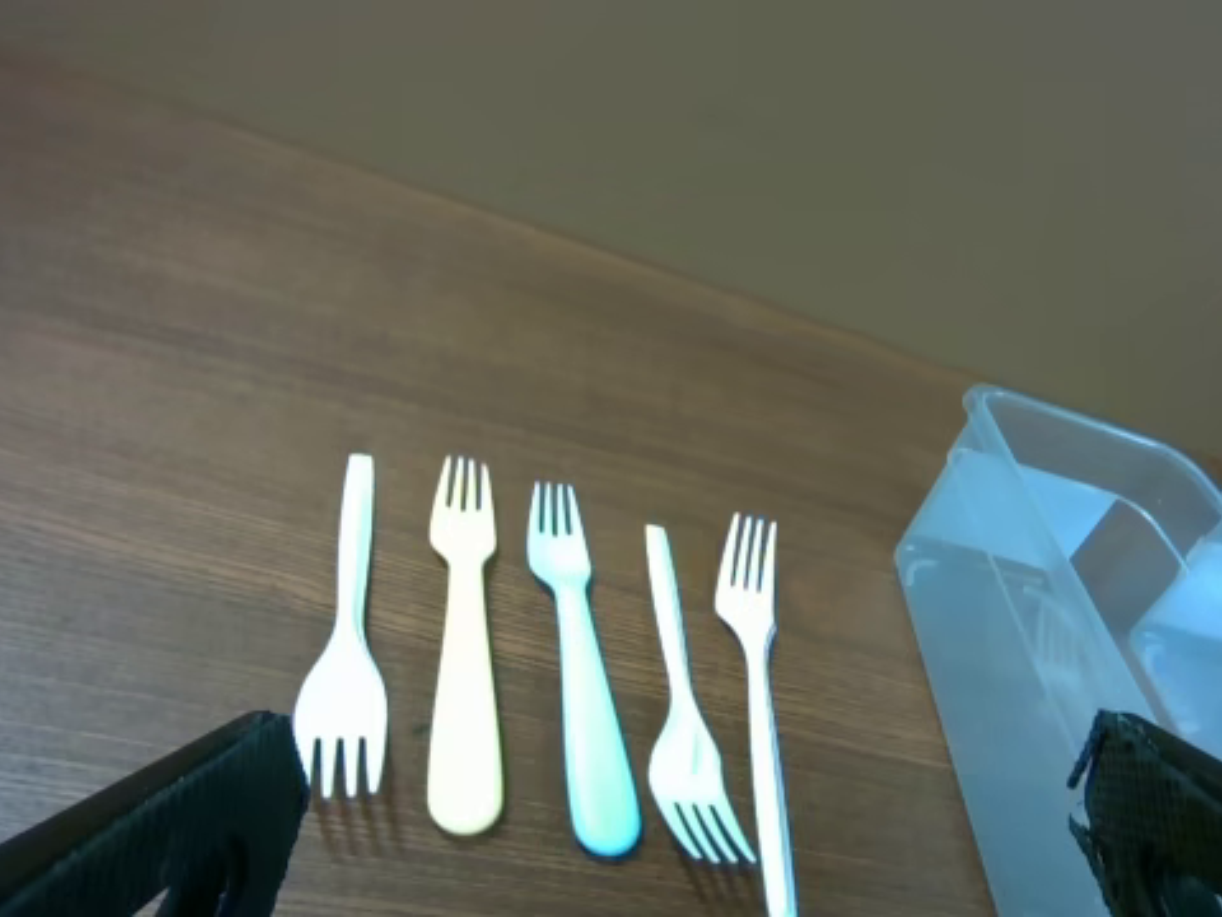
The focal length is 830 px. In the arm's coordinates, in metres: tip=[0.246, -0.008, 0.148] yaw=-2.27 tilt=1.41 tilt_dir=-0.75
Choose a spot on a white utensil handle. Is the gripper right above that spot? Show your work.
White utensil handle: at (360, 467)
Spot straight below the gripper: below the picture
Gap right in the picture ≈ -0.091 m
Gap up in the picture ≈ 0.217 m
Picture right, in the arm's axes = (cos(yaw), sin(yaw)) = (cos(-2.27), sin(-2.27)) = (-0.644, -0.765)
Picture up, in the arm's axes = (-sin(yaw), cos(yaw)) = (0.765, -0.644)
Move = gap right × picture right + gap up × picture up = -0.091 × (-0.644, -0.765) + 0.217 × (0.765, -0.644) = (0.225, -0.070) m
Goal = tip + move = (0.246, -0.008) + (0.225, -0.070) = (0.471, -0.078) m
Length of the move = √(0.225² + (-0.070)²) = 0.236 m
Lined up (within 0.02 m)? 0.236 ≥ 0.02, so no
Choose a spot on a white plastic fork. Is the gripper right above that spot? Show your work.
White plastic fork: at (344, 691)
Spot straight below the gripper: below the picture
Gap right in the picture ≈ -0.061 m
Gap up in the picture ≈ 0.110 m
Picture right, in the arm's axes = (cos(yaw), sin(yaw)) = (cos(-2.27), sin(-2.27)) = (-0.644, -0.765)
Picture up, in the arm's axes = (-sin(yaw), cos(yaw)) = (0.765, -0.644)
Move = gap right × picture right + gap up × picture up = -0.061 × (-0.644, -0.765) + 0.110 × (0.765, -0.644) = (0.123, -0.024) m
Goal = tip + move = (0.246, -0.008) + (0.123, -0.024) = (0.369, -0.032) m
Length of the move = √(0.123² + (-0.024)²) = 0.125 m
Lined up (within 0.02 m)? 0.125 ≥ 0.02, so no
